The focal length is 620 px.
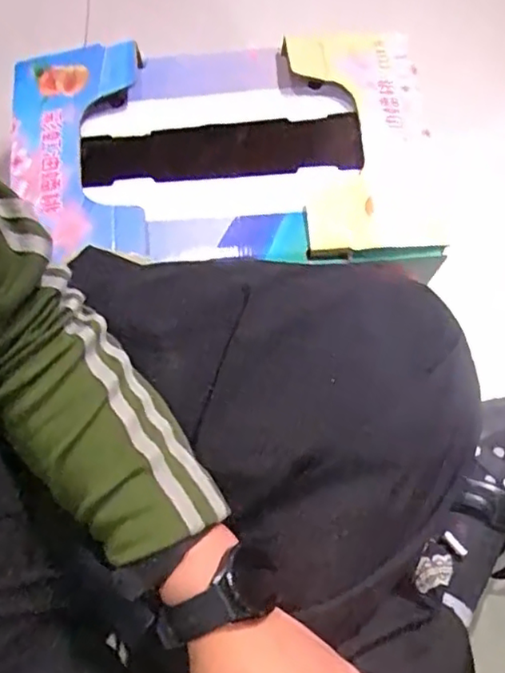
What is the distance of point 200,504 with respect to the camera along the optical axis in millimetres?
384

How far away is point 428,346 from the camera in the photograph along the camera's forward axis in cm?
43.2

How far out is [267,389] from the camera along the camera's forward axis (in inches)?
17.25

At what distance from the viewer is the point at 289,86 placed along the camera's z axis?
0.619m

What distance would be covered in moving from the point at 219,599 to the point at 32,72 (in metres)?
0.529

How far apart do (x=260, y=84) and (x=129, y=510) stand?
44.2 cm

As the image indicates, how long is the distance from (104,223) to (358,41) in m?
0.315

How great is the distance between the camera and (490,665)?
0.559 metres

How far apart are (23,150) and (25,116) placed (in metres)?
0.037

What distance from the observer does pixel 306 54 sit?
634 mm

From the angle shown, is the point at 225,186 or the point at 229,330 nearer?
the point at 229,330

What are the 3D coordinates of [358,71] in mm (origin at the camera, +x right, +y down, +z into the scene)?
(104, -261, 615)

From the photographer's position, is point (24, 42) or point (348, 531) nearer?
point (348, 531)

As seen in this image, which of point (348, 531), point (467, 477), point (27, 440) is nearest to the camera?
point (27, 440)

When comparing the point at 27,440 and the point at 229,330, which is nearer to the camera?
the point at 27,440

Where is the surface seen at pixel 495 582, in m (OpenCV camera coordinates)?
(0.217, 0.220, 0.551)

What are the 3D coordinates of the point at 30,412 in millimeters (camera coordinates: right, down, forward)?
(-135, 46, 381)

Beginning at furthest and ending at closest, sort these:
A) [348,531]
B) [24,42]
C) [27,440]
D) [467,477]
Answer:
[24,42] → [467,477] → [348,531] → [27,440]

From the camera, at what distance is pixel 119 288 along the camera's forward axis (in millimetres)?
477

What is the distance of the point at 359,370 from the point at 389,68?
343mm

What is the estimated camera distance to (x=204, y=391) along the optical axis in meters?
0.438

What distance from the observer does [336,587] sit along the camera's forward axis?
42.8 centimetres

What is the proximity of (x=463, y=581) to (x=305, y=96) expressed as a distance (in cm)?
46.6
